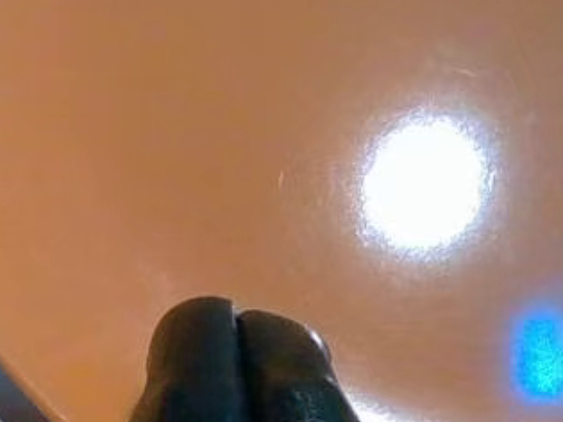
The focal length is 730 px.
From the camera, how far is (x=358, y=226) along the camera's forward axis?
0.416 ft

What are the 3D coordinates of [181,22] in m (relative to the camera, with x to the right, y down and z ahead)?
(-0.019, -0.036, 0.142)

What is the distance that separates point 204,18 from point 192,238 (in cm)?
4.5

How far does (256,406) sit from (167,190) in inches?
2.47

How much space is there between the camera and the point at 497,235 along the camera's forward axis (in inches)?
5.06

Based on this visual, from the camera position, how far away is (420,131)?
0.14m

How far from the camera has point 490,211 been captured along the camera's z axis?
0.13 meters

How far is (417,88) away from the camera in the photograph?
0.14 metres

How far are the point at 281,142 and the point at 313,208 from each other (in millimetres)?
14

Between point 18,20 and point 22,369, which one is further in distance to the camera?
point 18,20

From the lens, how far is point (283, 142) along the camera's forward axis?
5.26 inches

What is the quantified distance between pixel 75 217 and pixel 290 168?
0.04 m

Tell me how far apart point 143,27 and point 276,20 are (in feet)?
0.08

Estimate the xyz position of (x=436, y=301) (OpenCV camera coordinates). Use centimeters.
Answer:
(2.5, 1.5, 12.2)

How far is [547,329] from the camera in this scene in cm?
12.2

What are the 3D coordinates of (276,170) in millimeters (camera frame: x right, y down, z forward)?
(-1, -7, 131)

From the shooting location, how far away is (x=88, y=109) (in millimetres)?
134

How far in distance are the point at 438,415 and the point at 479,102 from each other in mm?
57

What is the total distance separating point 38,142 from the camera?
130mm

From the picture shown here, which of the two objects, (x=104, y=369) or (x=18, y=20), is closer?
(x=104, y=369)

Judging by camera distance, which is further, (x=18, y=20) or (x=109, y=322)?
(x=18, y=20)
